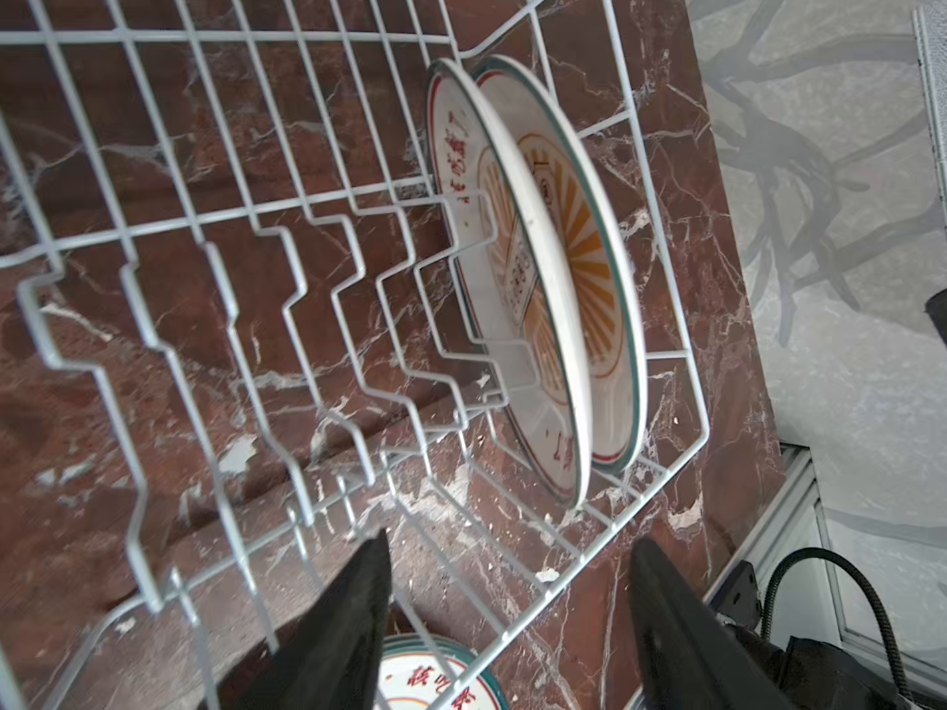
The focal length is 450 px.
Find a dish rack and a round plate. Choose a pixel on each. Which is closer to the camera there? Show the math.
Dish rack: at (469, 431), depth ≈ 31.9 cm
Round plate: at (558, 161), depth ≈ 16.0 cm
Compare the depths: 16.0 < 31.9
Closer: round plate
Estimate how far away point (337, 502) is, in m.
0.264
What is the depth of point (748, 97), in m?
0.576
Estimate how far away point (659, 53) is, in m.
0.489
